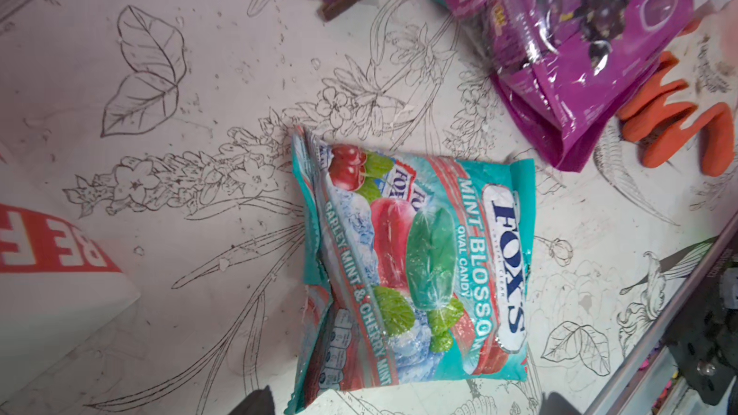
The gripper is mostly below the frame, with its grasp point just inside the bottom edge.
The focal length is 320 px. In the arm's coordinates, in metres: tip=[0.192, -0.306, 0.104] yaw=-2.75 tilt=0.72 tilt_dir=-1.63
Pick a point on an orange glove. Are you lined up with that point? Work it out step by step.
Orange glove: at (693, 90)
Spot straight below the gripper: (365, 367)
Gap right in the picture ≈ 0.298 m
Gap up in the picture ≈ 0.196 m
Picture right, in the arm's axes = (cos(yaw), sin(yaw)) = (cos(-2.75), sin(-2.75)) = (-0.924, -0.382)
Picture up, in the arm's axes = (-sin(yaw), cos(yaw)) = (0.382, -0.924)
Move = gap right × picture right + gap up × picture up = 0.298 × (-0.924, -0.382) + 0.196 × (0.382, -0.924) = (-0.200, -0.295) m
New position = tip + move = (0.192, -0.306) + (-0.200, -0.295) = (-0.008, -0.601) m
Distance to move = √((-0.200)² + (-0.295)²) = 0.356 m
Lined up (within 0.02 m)? 0.356 ≥ 0.02, so no
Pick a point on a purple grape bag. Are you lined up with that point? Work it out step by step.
Purple grape bag: at (572, 19)
Spot straight below the gripper: (365, 367)
Gap right in the picture ≈ 0.116 m
Gap up in the picture ≈ 0.181 m
Picture right, in the arm's axes = (cos(yaw), sin(yaw)) = (cos(-2.75), sin(-2.75)) = (-0.924, -0.382)
Picture up, in the arm's axes = (-sin(yaw), cos(yaw)) = (0.382, -0.924)
Move = gap right × picture right + gap up × picture up = 0.116 × (-0.924, -0.382) + 0.181 × (0.382, -0.924) = (-0.038, -0.212) m
New position = tip + move = (0.192, -0.306) + (-0.038, -0.212) = (0.154, -0.518) m
Distance to move = √((-0.038)² + (-0.212)²) = 0.215 m
Lined up (within 0.02 m)? 0.215 ≥ 0.02, so no
